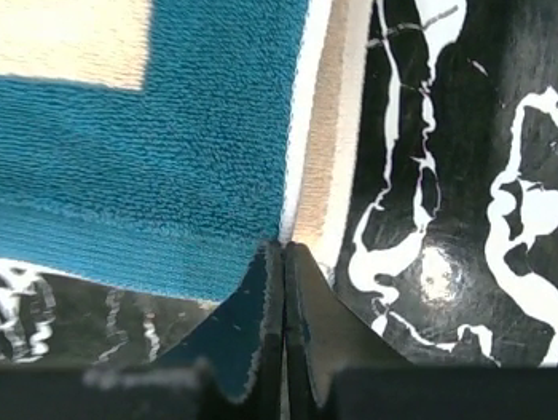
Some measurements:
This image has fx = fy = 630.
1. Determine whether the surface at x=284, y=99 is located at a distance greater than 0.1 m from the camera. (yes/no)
yes
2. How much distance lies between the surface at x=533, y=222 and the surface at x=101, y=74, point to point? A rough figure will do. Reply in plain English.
Estimated: 0.13 m.
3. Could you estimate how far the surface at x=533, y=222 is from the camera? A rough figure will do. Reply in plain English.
Somewhere near 0.17 m.
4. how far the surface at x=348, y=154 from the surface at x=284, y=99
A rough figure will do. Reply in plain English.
That's roughly 0.02 m.
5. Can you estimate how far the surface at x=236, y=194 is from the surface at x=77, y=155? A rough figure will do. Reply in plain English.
My estimate is 0.05 m.
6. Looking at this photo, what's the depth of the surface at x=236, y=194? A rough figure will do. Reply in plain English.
It's about 0.17 m away.
